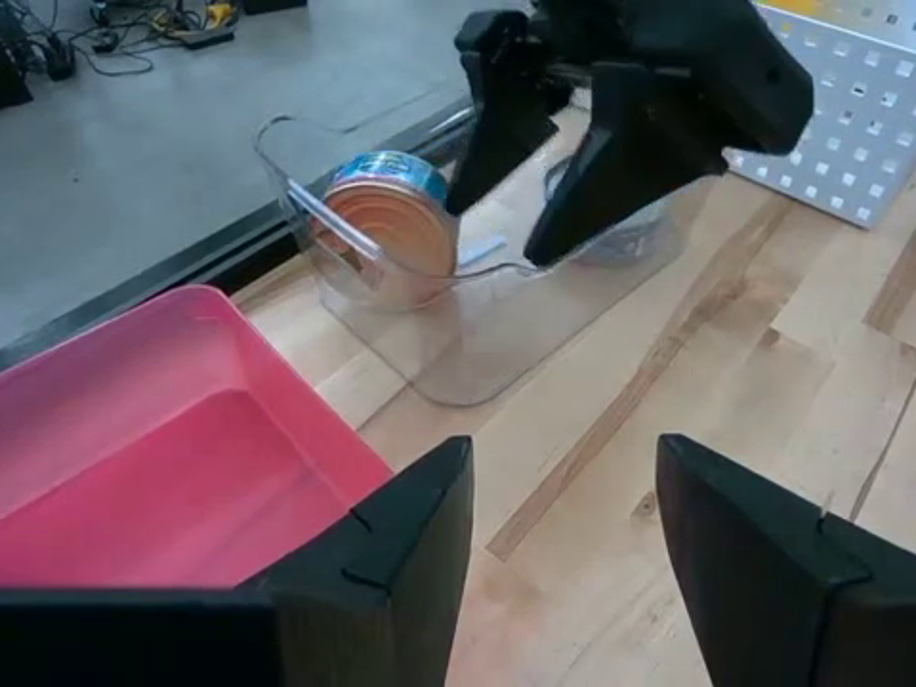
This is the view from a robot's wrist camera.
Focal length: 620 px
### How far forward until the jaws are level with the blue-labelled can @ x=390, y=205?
The fingertips would come level with the blue-labelled can @ x=390, y=205 after a forward move of 21.4 centimetres.

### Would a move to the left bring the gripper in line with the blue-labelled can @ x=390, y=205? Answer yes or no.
Yes.

